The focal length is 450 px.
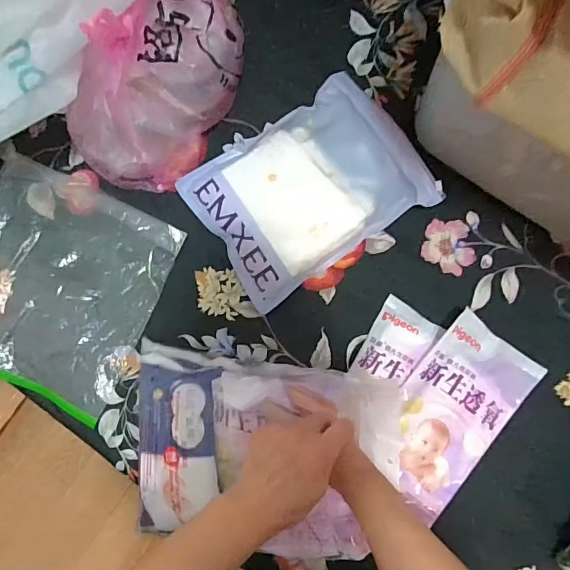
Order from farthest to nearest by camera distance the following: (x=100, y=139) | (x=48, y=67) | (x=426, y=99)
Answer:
1. (x=426, y=99)
2. (x=100, y=139)
3. (x=48, y=67)

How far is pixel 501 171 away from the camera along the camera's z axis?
62.0 centimetres

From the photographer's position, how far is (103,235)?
0.585m

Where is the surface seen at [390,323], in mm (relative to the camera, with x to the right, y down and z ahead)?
(133, 56, 585)

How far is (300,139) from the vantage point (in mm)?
585

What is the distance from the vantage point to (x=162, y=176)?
603 millimetres

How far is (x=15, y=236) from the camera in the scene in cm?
57.9

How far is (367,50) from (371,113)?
114 mm

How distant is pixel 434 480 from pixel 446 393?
0.351 ft

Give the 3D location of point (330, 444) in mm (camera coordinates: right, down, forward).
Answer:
(37, 135, 358)

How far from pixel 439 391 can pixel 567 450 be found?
0.185m

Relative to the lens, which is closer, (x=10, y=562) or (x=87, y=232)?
(x=87, y=232)

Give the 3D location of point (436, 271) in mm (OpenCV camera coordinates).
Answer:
(195, -11, 613)

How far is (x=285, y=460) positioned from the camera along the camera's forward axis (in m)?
0.334

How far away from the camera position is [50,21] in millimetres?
426

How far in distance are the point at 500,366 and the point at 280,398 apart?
0.306m

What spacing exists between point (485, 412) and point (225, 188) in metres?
0.427

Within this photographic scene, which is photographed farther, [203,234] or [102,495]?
[102,495]

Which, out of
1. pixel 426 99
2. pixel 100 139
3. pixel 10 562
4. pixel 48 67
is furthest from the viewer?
pixel 10 562

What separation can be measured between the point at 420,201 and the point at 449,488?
0.356 metres

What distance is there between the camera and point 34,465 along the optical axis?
3.501ft

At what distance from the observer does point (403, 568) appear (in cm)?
33.7
